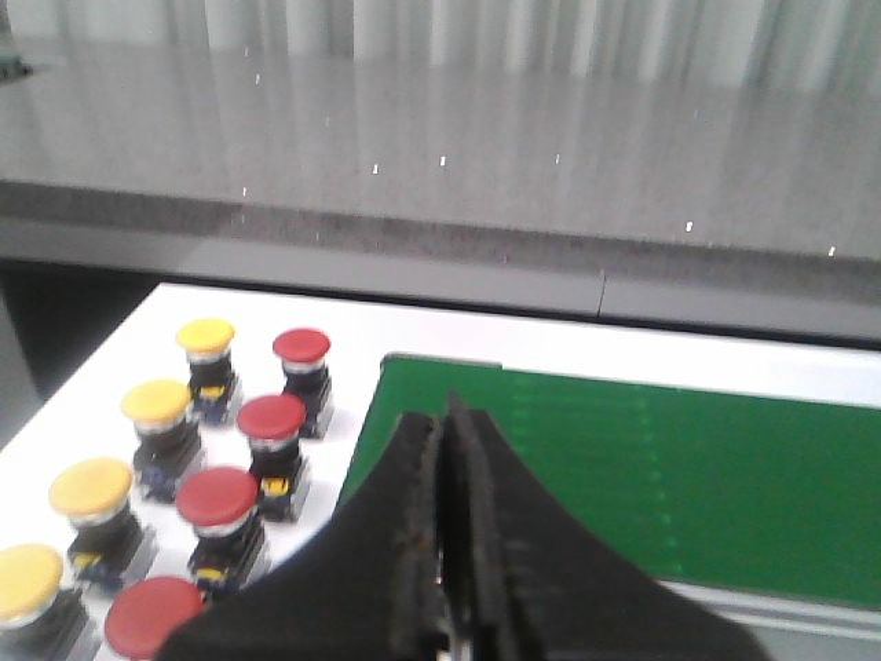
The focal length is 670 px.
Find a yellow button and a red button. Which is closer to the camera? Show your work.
Yellow button: at (29, 565), depth: about 30.2 cm
Red button: at (215, 496), depth: about 34.3 cm
Comparison: 30.2 < 34.3
Closer to the camera: yellow button
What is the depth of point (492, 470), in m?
0.096
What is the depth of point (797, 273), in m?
0.562
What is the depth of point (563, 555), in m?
0.073
